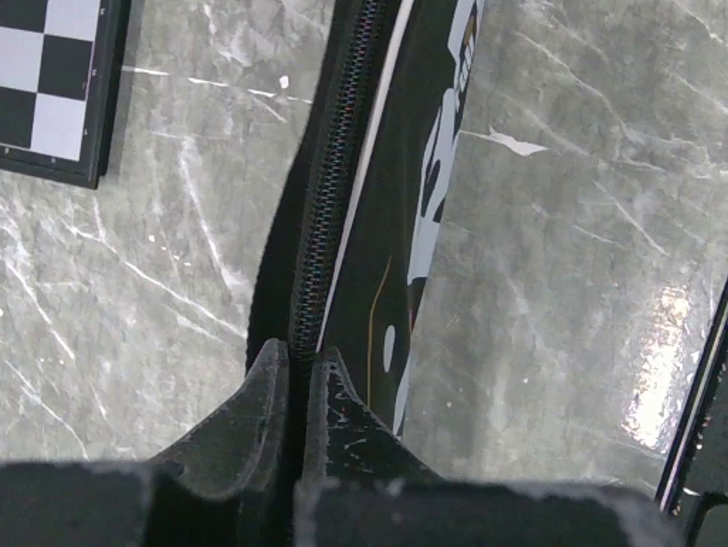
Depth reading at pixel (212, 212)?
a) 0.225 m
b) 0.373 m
b)
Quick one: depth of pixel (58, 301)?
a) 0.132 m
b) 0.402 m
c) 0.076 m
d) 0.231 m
b)
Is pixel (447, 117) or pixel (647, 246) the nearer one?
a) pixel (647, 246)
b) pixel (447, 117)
b)
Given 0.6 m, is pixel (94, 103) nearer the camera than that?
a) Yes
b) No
a)
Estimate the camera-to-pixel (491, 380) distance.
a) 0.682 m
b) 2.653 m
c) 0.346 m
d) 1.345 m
c)
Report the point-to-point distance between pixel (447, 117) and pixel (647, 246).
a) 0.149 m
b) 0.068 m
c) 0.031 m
a)
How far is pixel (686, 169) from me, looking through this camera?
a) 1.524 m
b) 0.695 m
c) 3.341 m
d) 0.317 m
d)
